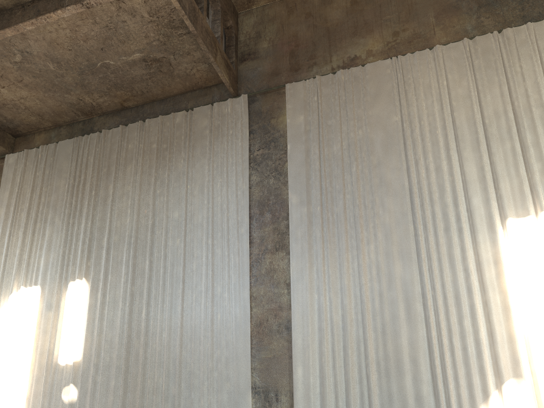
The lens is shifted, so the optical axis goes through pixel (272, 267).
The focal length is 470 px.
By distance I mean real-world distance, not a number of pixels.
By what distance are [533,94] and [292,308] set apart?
20.8 ft

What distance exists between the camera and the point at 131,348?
10.5 meters

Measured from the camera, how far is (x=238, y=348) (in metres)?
9.56

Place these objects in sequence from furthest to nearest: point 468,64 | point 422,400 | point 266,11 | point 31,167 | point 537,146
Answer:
point 31,167 > point 266,11 > point 468,64 > point 537,146 > point 422,400

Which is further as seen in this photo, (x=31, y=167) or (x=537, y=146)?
(x=31, y=167)

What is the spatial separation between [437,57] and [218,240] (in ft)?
20.4

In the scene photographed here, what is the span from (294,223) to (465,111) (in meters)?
4.15

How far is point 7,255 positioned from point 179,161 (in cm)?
545

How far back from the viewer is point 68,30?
10.4 metres

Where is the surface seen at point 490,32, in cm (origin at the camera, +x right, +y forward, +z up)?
(469, 1004, 504)

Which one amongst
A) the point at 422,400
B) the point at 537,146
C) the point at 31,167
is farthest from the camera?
the point at 31,167

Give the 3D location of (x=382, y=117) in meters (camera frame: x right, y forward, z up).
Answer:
(2.39, 10.09, 3.23)

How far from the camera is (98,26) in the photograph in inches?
405

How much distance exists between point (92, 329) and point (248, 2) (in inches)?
366

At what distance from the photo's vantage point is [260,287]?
32.8 feet

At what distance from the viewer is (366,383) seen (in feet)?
28.1

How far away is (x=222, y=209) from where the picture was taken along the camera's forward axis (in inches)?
422

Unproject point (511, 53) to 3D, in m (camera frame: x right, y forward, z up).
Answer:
(4.91, 9.55, 4.36)

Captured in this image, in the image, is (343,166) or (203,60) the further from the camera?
(203,60)

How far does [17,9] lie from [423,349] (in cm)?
1061

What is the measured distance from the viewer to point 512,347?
7.94m

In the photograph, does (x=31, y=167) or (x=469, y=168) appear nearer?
(x=469, y=168)

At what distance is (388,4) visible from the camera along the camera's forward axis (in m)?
11.1
